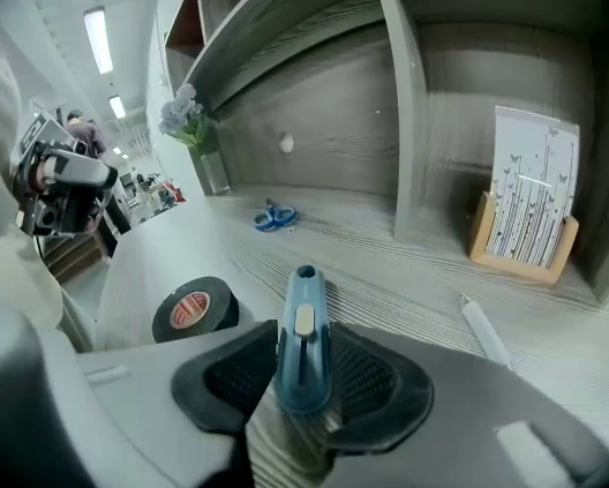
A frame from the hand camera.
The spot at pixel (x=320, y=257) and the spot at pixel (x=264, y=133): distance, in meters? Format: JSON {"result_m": 0.40}
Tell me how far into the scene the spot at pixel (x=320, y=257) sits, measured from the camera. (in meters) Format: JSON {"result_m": 0.18}
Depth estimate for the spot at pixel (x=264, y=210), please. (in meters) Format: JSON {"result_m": 0.32}
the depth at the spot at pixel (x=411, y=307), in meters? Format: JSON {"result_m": 0.11}
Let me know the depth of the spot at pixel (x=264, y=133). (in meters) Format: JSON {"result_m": 0.40}
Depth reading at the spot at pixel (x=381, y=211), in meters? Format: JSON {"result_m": 0.24}
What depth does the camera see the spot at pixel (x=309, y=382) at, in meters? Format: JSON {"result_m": 0.09}
